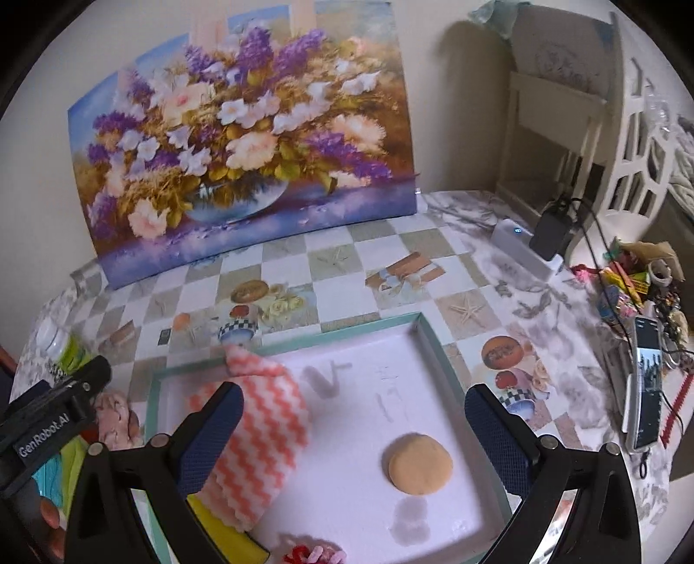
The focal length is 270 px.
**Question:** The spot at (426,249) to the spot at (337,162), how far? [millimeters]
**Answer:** 181 mm.

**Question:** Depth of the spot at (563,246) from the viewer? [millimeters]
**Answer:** 322 mm.

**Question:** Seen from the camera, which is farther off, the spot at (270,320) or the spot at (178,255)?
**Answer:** The spot at (178,255).

